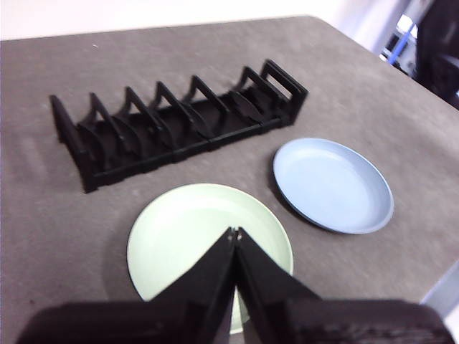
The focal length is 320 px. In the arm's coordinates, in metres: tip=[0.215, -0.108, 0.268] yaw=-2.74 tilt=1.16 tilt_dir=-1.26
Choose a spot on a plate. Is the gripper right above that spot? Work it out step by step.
Plate: pixel (330, 184)
Where the gripper would land: below the image
Gap right in the image ~ 0.218 m
Gap up in the image ~ 0.302 m
Image right, in the arm's axes = (cos(yaw), sin(yaw)) = (cos(-2.74), sin(-2.74)) = (-0.920, -0.391)
Image up, in the arm's axes = (-sin(yaw), cos(yaw)) = (0.391, -0.920)
Move = gap right * image right + gap up * image up = 0.218 * (-0.920, -0.391) + 0.302 * (0.391, -0.920) = (-0.082, -0.363) m
New position = tip + move = (0.215, -0.108) + (-0.082, -0.363) = (0.133, -0.471) m
Length of the move = sqrt((-0.082)**2 + (-0.363)**2) = 0.372 m
Lined up (within 0.02 m)? 0.372 >= 0.02, so no
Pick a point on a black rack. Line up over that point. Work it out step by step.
Black rack: pixel (118, 146)
Where the gripper would land: below the image
Gap right in the image ~ -0.116 m
Gap up in the image ~ 0.257 m
Image right, in the arm's axes = (cos(yaw), sin(yaw)) = (cos(-2.74), sin(-2.74)) = (-0.920, -0.391)
Image up, in the arm's axes = (-sin(yaw), cos(yaw)) = (0.391, -0.920)
Move = gap right * image right + gap up * image up = -0.116 * (-0.920, -0.391) + 0.257 * (0.391, -0.920) = (0.207, -0.191) m
New position = tip + move = (0.215, -0.108) + (0.207, -0.191) = (0.422, -0.299) m
Length of the move = sqrt(0.207**2 + (-0.191)**2) = 0.282 m
Lined up before the move (within 0.02 m)? 0.282 >= 0.02, so no
